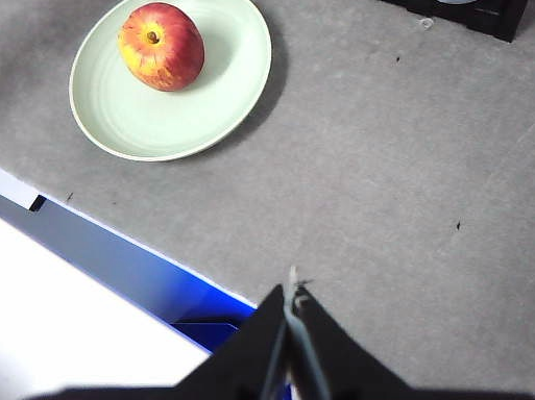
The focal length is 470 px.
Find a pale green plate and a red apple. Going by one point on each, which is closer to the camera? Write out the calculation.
Pale green plate: at (138, 119), depth ~ 45.5 cm
Red apple: at (163, 46), depth ~ 40.2 cm
Depths: 40.2 < 45.5
Closer: red apple
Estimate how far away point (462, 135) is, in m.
0.398
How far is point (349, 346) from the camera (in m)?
0.095
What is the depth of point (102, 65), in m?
0.473
